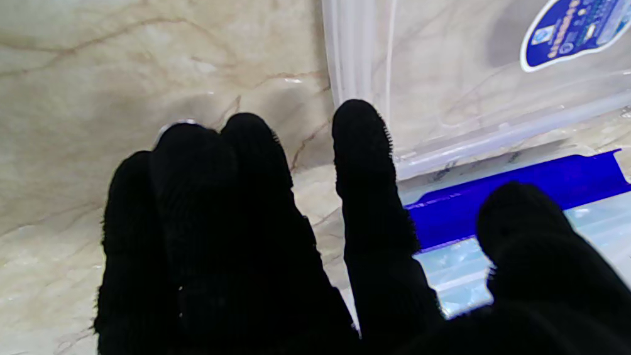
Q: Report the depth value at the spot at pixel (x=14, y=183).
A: Roughly 0.139 m.
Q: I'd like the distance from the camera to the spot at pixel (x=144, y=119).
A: Approximately 0.132 m.
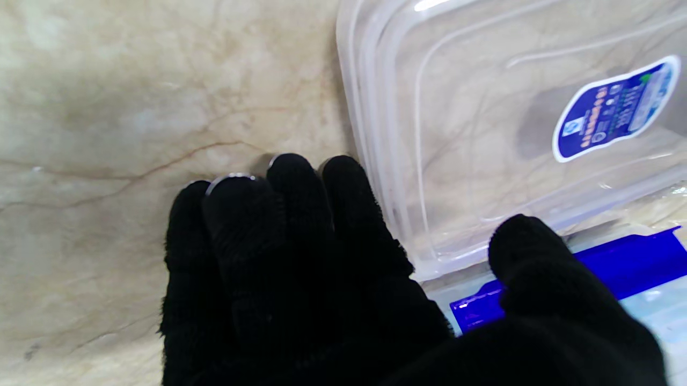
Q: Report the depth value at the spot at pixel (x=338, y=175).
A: Roughly 0.112 m.
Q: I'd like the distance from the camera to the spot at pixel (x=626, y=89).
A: Approximately 0.131 m.
